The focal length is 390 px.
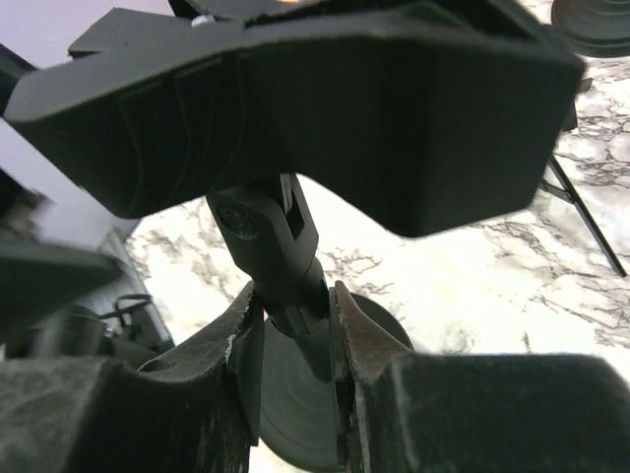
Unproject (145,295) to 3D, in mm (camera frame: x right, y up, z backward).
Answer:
(-235, -76, -523)

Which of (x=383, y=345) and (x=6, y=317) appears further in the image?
(x=6, y=317)

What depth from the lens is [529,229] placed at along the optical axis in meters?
0.29

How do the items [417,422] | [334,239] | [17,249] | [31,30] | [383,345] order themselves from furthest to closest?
[31,30] > [334,239] > [17,249] > [383,345] > [417,422]

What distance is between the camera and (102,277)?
0.13 m

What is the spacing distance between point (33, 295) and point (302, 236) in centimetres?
9.5

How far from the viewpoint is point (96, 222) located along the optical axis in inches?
24.83

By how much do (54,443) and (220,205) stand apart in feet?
0.21

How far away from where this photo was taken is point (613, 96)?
29.0 cm

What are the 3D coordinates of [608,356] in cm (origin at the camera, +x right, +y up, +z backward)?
(17.9, -7.2, -23.5)

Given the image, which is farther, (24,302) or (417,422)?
(24,302)

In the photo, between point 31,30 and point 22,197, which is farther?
point 31,30

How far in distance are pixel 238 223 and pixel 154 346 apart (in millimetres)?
428

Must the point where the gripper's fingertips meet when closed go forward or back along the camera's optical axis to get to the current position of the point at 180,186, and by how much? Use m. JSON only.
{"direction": "back", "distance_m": 0.079}

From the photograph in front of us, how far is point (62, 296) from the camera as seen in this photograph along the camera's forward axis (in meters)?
0.13

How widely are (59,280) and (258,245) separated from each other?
74 mm

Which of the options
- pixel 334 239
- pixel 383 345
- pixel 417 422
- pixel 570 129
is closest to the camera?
pixel 417 422

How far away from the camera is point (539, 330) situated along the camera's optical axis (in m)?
0.26

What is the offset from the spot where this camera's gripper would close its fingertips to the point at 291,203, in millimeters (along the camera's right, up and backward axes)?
(-1, 29, 49)

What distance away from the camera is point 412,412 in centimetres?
3.1

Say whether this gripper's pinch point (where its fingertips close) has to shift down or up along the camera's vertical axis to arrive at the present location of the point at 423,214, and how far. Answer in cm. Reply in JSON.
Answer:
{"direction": "up", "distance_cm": 2.3}

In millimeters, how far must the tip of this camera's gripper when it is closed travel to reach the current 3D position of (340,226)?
243

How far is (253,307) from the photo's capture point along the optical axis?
0.11m

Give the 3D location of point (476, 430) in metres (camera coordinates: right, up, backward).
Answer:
(0.013, -0.015, -0.030)

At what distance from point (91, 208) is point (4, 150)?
5.43 inches

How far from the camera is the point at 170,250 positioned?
1.767ft

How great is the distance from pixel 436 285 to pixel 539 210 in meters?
0.10
